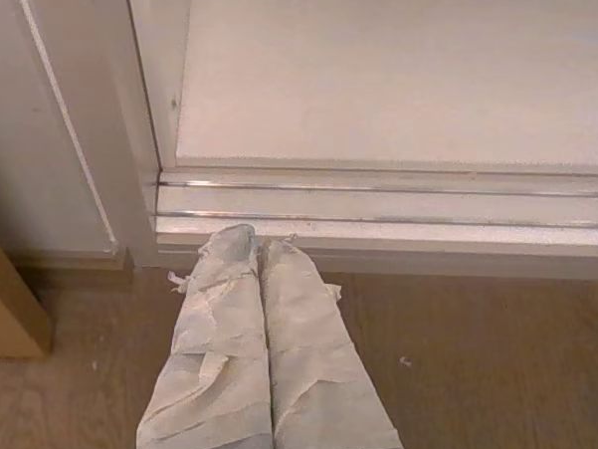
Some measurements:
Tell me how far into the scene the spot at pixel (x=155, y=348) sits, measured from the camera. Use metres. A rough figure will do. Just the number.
0.74
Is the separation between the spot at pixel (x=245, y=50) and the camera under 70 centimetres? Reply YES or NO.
NO
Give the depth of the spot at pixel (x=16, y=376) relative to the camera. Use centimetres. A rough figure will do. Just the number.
71
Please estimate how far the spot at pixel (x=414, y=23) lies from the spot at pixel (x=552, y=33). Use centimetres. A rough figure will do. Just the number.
18
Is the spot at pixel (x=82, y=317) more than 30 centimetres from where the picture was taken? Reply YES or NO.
YES
